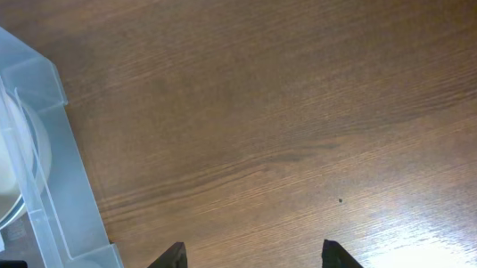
Input: Where does the container seen at column 55, row 238 sit laterally compared with the fingertips?
A: 18.2 centimeters to the left
B: 18.2 centimeters to the right
Output: A: 18.2 centimeters to the left
Input: What is the depth gap between the gripper fingertips and the container seen at column 55, row 238, along the approach direction only?
A: 24.8 centimeters
B: 44.2 centimeters
C: 78.7 centimeters
D: 13.9 centimeters
Output: D: 13.9 centimeters
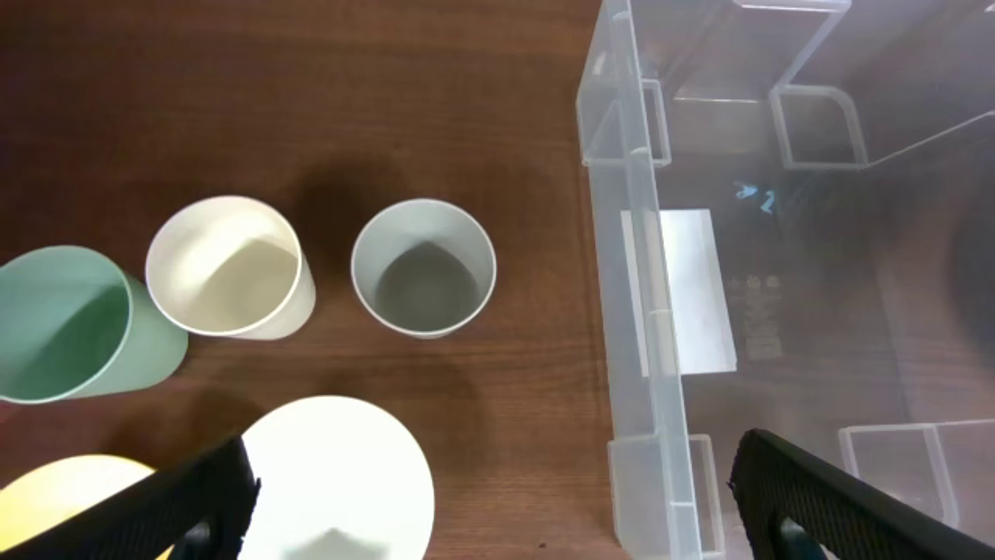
Input: Where does the green cup seen at column 90, row 343 sit laterally compared with the fingertips?
A: 25.3 centimeters to the left
B: 25.3 centimeters to the right
Output: A: 25.3 centimeters to the left
Input: What is the depth gap between the gripper fingertips and the green cup seen at column 90, row 343, along the approach direction only?
A: 12.7 centimeters
B: 19.0 centimeters
Output: B: 19.0 centimeters
